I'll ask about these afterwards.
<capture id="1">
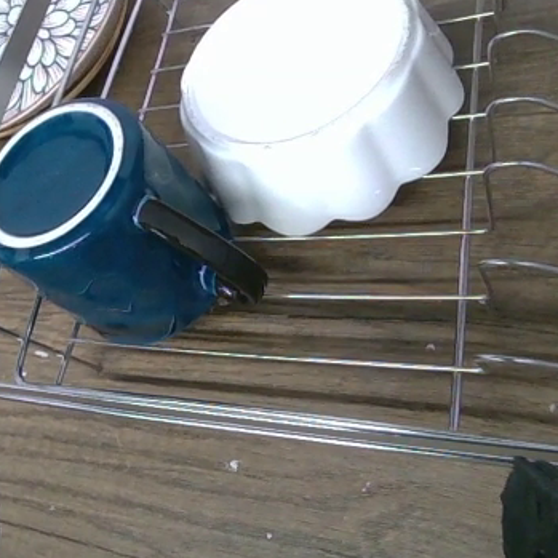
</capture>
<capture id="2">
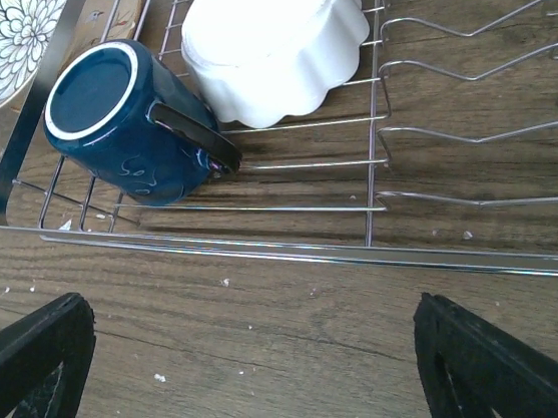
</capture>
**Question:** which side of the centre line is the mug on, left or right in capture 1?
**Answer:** Left.

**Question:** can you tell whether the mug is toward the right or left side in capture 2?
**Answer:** Left.

